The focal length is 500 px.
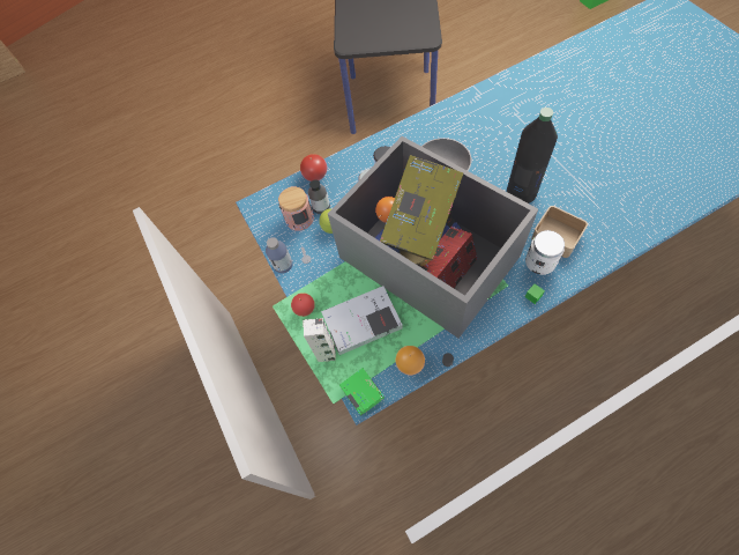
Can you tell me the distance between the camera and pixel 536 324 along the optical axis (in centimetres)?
189.3

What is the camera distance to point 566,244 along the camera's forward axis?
1354 mm

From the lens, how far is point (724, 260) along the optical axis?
1.948 meters

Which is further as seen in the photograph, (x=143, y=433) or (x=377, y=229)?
(x=143, y=433)

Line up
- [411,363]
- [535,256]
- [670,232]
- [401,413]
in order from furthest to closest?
[401,413] → [670,232] → [535,256] → [411,363]

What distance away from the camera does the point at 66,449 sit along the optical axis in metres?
1.824

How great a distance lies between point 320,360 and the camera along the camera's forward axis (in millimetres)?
1246

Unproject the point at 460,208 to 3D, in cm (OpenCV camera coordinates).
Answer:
(24.7, -18.7, 135.0)

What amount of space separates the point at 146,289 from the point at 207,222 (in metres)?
0.393

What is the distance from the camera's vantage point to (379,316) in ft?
4.182

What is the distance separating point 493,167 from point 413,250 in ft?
1.706

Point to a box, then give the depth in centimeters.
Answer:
[361,391], 119.0 centimeters

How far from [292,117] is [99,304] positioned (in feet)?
4.113

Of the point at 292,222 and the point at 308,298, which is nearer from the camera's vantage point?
the point at 308,298

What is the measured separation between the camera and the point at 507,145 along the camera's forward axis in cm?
153.1

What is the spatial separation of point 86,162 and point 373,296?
194.3 centimetres

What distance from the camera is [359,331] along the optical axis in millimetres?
1260

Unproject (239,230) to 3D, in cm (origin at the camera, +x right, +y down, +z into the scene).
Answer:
(-57.8, -20.8, 220.4)
